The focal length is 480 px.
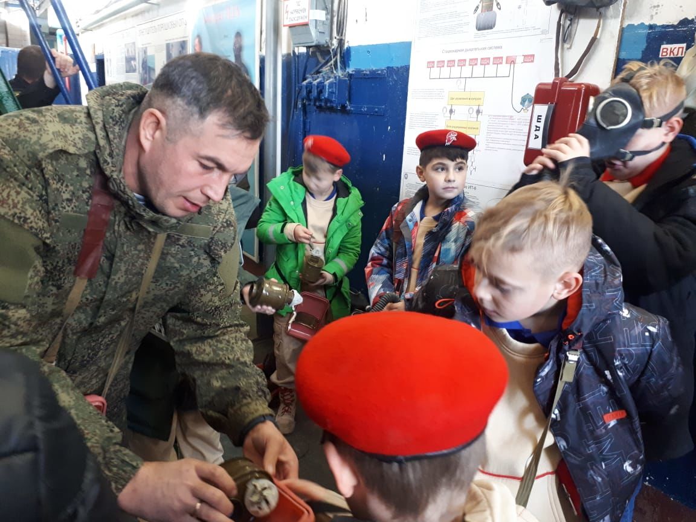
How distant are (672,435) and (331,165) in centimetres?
208

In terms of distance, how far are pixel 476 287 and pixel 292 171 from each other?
2.02 m

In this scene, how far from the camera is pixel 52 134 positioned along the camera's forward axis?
1.16 m

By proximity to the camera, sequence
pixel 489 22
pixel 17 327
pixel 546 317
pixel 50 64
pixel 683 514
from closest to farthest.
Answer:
pixel 17 327 → pixel 546 317 → pixel 683 514 → pixel 489 22 → pixel 50 64

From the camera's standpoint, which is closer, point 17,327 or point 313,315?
point 17,327

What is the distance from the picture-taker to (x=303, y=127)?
393 centimetres

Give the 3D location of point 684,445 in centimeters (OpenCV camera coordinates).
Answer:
(97, 53, 140)

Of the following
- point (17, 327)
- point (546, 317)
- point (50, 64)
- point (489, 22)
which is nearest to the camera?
point (17, 327)

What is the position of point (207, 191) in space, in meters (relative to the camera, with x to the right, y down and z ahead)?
(-0.37, -0.18, 1.28)

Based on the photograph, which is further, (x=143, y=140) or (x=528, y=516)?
(x=143, y=140)

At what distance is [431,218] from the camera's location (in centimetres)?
224

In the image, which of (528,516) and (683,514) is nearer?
(528,516)

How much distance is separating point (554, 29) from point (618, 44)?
0.30 m

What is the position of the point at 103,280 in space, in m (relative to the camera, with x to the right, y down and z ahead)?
(-0.67, 0.05, 1.32)

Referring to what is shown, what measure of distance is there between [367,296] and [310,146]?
1.11 metres

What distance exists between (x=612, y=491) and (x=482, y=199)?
1637 millimetres

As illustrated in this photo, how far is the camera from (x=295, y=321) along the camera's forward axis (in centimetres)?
278

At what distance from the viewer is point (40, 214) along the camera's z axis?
115 cm

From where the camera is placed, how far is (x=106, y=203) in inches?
49.1

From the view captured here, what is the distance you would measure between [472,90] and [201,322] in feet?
6.16

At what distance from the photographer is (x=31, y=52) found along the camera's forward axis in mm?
3525

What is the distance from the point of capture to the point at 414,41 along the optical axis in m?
2.86

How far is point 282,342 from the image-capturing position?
9.50ft
